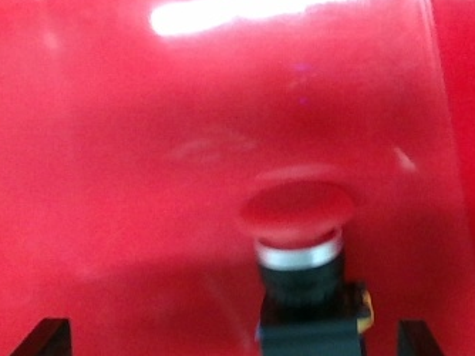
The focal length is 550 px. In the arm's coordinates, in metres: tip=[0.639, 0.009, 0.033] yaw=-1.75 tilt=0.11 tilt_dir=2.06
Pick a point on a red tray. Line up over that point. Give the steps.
Red tray: pixel (68, 66)
Spot straight below the gripper: (252, 271)
Gap right in the image ≈ -0.066 m
Gap up in the image ≈ 0.078 m
Image right, in the arm's axes = (cos(yaw), sin(yaw)) = (cos(-1.75), sin(-1.75)) = (-0.178, -0.984)
Image up, in the arm's axes = (-sin(yaw), cos(yaw)) = (0.984, -0.178)
Move = gap right × image right + gap up × image up = -0.066 × (-0.178, -0.984) + 0.078 × (0.984, -0.178) = (0.088, 0.051) m
Goal = tip + move = (0.639, 0.009) + (0.088, 0.051) = (0.727, 0.060) m
Length of the move = √(0.088² + 0.051²) = 0.102 m
Lined up to begin with (within 0.02 m)? 0.102 ≥ 0.02, so no
